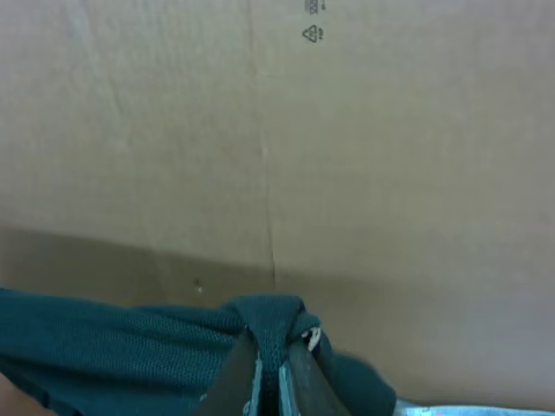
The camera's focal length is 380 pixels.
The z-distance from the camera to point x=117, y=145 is 365 millimetres.
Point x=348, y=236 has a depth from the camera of 377 millimetres.
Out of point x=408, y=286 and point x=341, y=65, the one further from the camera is point x=408, y=286.
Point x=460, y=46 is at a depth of 257 millimetres.
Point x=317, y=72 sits 287 millimetres from the camera.
